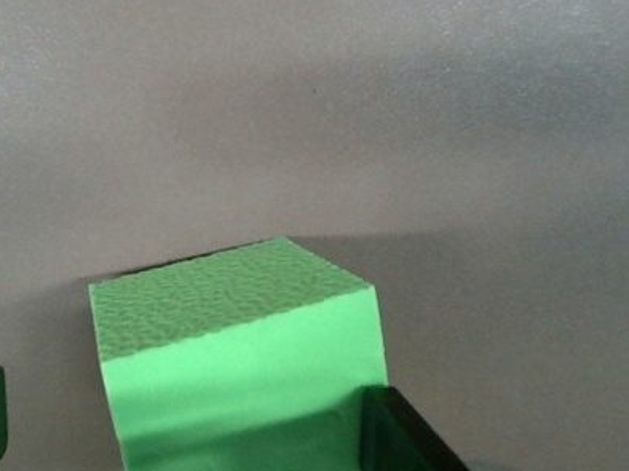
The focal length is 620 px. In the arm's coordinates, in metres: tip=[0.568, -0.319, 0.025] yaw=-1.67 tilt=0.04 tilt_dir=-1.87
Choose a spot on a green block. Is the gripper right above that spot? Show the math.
Green block: at (241, 355)
Going straight down, the gripper lands at: (188, 403)
Offset right in the picture ~ 0.012 m
Offset up in the picture ~ 0.026 m
Picture right, in the arm's axes = (cos(yaw), sin(yaw)) = (cos(-1.67), sin(-1.67)) = (-0.099, -0.995)
Picture up, in the arm's axes = (-sin(yaw), cos(yaw)) = (0.995, -0.099)
Move = offset right * picture right + offset up * picture up = 0.012 * (-0.099, -0.995) + 0.026 * (0.995, -0.099) = (0.025, -0.015) m
Target = tip + move = (0.568, -0.319) + (0.025, -0.015) = (0.593, -0.334) m
Distance to move = sqrt(0.025**2 + (-0.015)**2) = 0.029 m
Lined up (within 0.02 m)? 0.029 >= 0.02, so no
